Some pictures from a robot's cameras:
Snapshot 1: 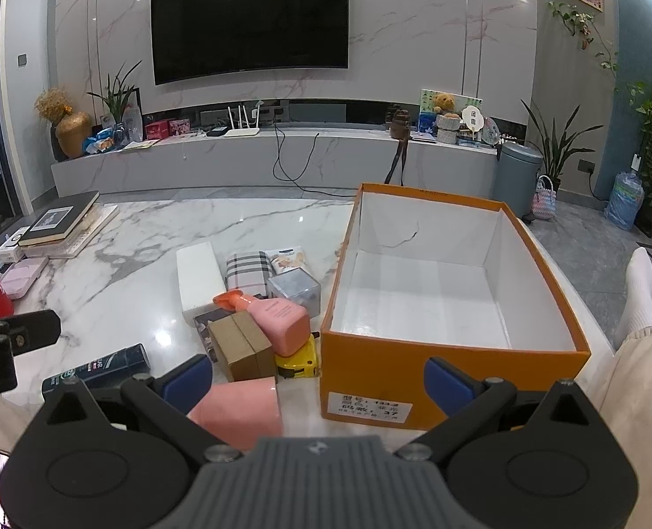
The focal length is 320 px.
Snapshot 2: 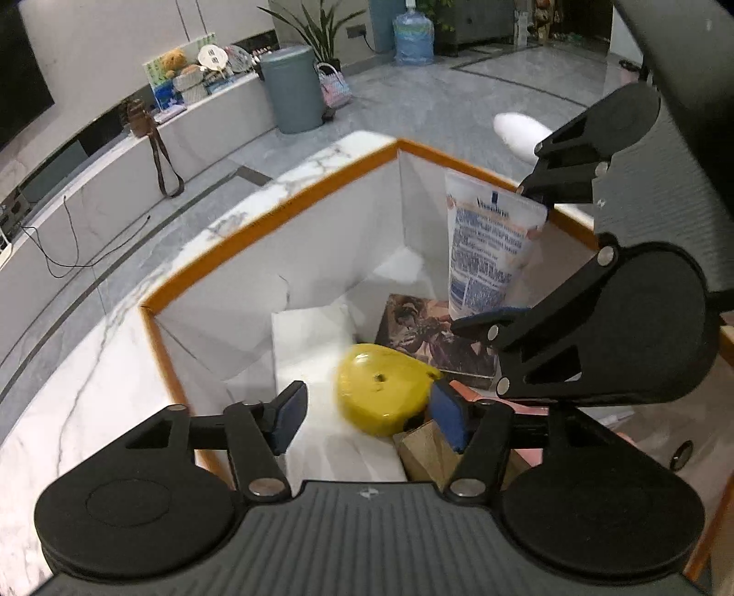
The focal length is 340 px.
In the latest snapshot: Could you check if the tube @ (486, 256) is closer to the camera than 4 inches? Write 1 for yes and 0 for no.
0

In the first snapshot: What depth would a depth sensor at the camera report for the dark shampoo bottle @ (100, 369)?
Around 10.5 inches.

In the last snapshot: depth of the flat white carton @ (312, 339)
8.7 inches.

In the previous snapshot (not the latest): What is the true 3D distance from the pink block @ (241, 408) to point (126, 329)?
That's roughly 9.2 inches.

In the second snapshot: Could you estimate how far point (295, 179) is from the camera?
Maybe 16.7 inches.

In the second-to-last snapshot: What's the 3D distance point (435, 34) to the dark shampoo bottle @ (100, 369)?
Roughly 81.6 inches.

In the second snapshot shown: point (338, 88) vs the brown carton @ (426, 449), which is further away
It would be point (338, 88).

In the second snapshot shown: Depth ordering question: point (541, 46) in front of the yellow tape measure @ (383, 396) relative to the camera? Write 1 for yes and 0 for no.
0

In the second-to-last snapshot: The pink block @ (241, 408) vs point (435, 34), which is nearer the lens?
The pink block @ (241, 408) is closer.

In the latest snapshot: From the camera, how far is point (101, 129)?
It's roughly 41.7 inches from the lens.

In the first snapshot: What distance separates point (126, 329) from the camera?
Approximately 14.2 inches.

